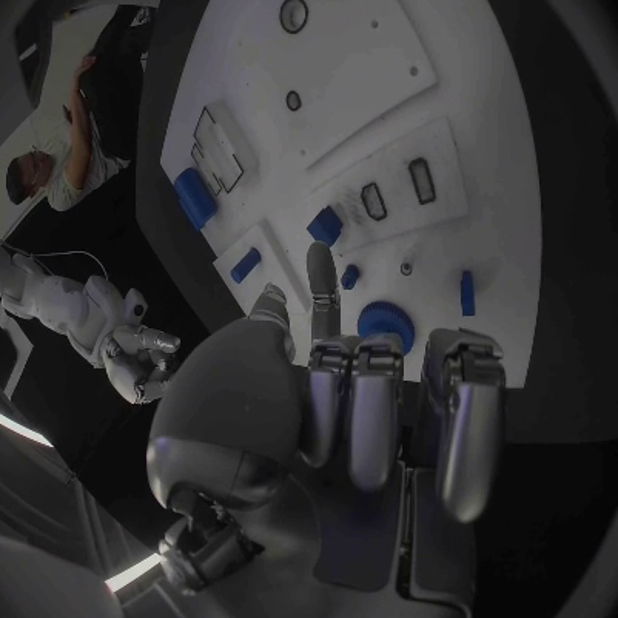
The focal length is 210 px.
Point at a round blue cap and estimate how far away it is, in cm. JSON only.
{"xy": [384, 325], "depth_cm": 20.2}
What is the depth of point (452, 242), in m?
0.127
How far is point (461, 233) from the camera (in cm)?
11.9
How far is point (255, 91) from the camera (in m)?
0.140
